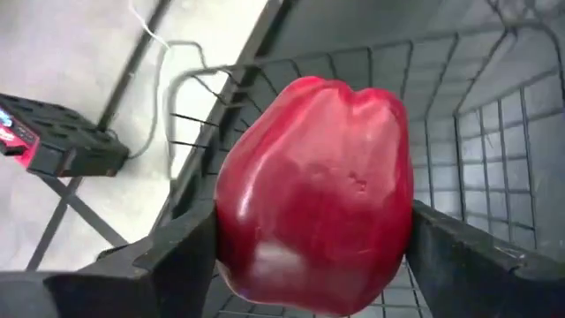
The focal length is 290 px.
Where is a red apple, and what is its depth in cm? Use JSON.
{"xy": [313, 189], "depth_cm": 8.3}
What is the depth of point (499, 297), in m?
0.061
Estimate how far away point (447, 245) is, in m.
0.076
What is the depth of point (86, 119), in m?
1.537
